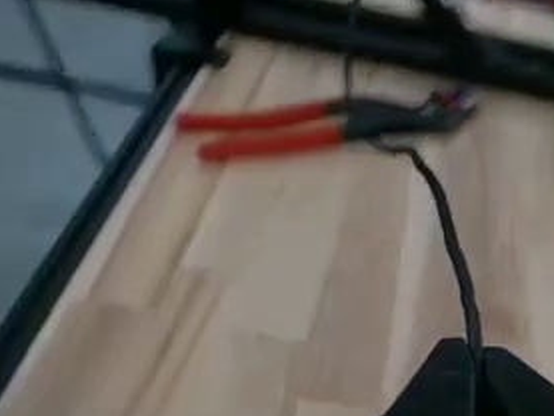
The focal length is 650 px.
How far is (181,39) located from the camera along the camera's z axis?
0.580 meters

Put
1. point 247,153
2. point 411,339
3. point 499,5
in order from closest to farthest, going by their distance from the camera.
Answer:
1. point 411,339
2. point 247,153
3. point 499,5

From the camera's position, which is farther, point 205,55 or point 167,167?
point 205,55

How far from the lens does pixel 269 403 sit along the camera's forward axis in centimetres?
33.8

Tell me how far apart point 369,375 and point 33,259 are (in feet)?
3.868

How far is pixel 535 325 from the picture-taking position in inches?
14.87

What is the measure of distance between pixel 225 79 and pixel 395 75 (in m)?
0.146

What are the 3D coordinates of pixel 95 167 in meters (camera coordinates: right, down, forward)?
(-0.403, -0.089, 1.615)

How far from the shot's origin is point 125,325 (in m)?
0.373

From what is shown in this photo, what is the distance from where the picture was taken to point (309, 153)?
0.490m

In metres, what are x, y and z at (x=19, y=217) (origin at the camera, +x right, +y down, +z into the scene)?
(-0.523, 0.024, 1.492)

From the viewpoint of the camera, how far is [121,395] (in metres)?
0.342

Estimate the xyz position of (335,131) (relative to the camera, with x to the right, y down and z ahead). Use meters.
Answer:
(0.045, -0.057, 0.494)

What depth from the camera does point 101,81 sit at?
6.110ft

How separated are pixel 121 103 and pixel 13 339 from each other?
1.484 meters

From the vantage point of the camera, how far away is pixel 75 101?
171.5 centimetres

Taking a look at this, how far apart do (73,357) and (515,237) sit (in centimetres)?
28.6

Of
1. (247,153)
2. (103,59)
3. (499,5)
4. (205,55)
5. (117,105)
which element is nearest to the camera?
(247,153)

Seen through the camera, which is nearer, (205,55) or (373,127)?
(373,127)

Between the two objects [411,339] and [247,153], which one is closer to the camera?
[411,339]

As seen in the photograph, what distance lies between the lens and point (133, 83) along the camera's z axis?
186.4 cm

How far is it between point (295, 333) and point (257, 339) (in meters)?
0.021

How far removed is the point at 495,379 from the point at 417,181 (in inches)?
15.70
